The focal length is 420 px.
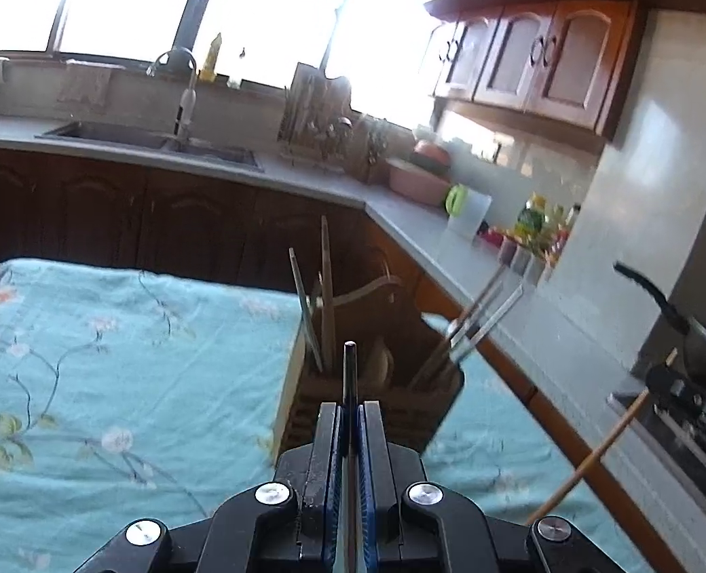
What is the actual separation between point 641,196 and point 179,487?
3.365 feet

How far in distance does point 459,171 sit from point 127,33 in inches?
66.48

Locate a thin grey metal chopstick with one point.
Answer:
(349, 541)

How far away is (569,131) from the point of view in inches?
40.49

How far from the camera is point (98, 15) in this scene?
1.363 meters

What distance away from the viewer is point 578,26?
911 millimetres

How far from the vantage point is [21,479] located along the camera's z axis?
0.235 meters

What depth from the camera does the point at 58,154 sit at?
39.69 inches

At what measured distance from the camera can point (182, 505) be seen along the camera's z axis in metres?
0.290

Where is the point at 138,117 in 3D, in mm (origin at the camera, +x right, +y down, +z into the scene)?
(-884, -716, 1485)

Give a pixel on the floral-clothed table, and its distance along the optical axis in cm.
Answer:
(60,378), 35.2 cm

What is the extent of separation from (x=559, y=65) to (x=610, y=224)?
0.509m

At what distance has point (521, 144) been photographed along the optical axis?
59.47 inches

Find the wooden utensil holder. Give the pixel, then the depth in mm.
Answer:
[371, 385], 342 mm

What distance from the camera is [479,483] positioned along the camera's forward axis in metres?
0.422

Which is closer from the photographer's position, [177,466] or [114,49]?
[177,466]

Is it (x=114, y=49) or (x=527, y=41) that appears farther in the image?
(x=114, y=49)

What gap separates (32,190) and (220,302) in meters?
0.977

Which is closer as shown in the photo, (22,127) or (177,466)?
(177,466)

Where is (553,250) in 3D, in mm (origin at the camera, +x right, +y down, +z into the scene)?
(615, -116, 1183)
